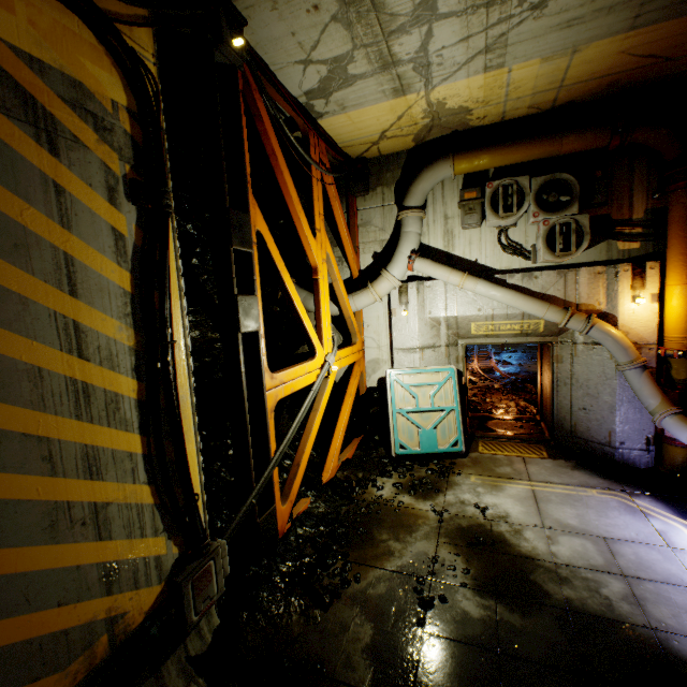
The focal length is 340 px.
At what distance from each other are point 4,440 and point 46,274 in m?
1.12

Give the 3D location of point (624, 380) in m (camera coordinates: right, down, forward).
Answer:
(5.55, 0.73, 6.80)

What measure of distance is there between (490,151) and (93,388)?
775cm

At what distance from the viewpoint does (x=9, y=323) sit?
2.19 meters

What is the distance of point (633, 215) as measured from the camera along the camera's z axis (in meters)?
6.78

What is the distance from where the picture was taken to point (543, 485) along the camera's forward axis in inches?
253

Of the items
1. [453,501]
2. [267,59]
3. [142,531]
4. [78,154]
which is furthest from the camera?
[453,501]

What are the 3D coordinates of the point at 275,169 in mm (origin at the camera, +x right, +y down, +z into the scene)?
(-1075, -2751, 5418)

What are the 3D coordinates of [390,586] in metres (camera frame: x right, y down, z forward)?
(0.59, 3.08, 4.35)

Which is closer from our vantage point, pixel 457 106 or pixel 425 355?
pixel 457 106

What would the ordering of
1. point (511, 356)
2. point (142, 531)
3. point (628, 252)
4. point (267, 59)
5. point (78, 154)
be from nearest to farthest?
1. point (78, 154)
2. point (142, 531)
3. point (267, 59)
4. point (628, 252)
5. point (511, 356)

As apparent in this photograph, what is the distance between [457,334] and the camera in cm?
835

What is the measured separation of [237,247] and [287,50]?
300 centimetres

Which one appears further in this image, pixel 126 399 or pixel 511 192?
pixel 511 192

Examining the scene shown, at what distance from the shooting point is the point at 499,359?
62.2ft

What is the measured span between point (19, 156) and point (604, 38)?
284 inches

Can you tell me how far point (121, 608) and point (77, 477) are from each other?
4.04 feet

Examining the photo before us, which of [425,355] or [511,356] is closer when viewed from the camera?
[425,355]

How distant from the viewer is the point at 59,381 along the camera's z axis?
244 centimetres

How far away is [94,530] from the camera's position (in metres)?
2.64

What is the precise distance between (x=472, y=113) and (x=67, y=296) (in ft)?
24.5

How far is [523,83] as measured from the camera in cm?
586

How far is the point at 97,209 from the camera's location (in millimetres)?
2711
